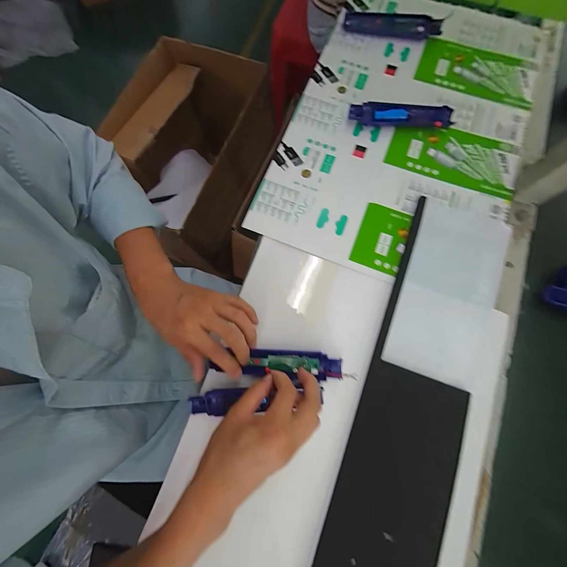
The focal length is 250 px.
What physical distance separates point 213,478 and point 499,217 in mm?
507

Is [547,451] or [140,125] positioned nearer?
[547,451]

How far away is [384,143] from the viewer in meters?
0.407

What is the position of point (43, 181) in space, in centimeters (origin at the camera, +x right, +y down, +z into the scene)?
(-23.2, -9.9, 23.9)

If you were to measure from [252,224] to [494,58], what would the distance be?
0.549 meters

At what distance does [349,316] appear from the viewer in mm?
356

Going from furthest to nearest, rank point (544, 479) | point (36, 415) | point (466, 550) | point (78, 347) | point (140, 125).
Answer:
point (140, 125), point (544, 479), point (466, 550), point (78, 347), point (36, 415)

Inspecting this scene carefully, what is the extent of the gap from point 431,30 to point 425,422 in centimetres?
69.6

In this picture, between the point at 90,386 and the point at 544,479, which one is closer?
the point at 90,386

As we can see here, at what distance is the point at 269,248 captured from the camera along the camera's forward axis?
0.371m

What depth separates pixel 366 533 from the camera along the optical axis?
32.5 centimetres

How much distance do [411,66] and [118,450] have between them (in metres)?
0.744

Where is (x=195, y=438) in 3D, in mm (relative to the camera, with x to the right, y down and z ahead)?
(-111, 196, 313)

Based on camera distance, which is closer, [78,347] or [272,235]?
[78,347]

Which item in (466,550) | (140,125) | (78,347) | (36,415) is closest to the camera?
(36,415)

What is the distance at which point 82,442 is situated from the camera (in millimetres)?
256

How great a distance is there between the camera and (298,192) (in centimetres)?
38.8

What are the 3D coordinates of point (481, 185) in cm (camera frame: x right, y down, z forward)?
(31.6, -15.6, 39.4)

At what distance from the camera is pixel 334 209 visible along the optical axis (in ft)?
1.252

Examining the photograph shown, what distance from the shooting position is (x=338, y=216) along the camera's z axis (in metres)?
0.381

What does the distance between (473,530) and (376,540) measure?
0.383ft

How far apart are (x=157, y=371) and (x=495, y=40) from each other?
85.3cm

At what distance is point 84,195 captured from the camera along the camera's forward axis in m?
0.299
